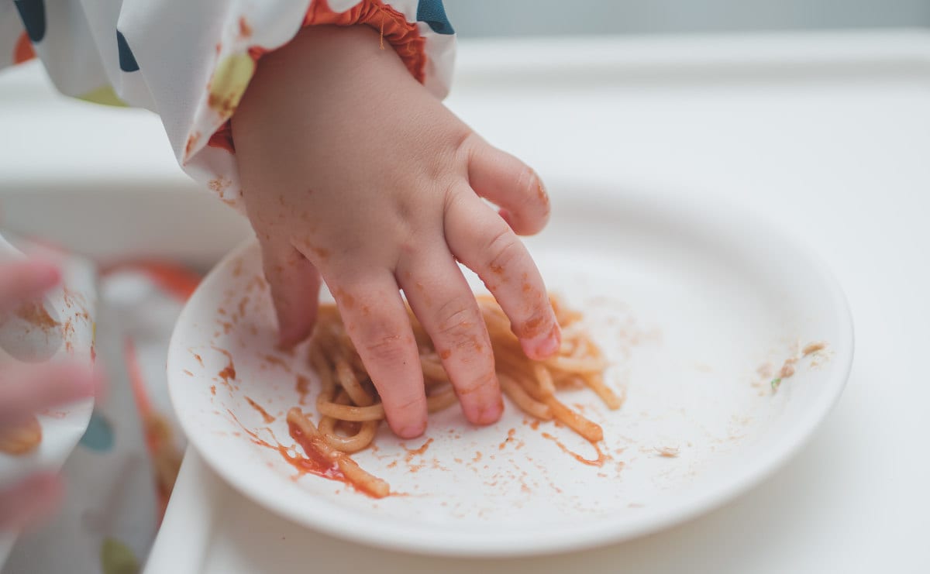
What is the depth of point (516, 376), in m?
0.307
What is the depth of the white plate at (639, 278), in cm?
29.0
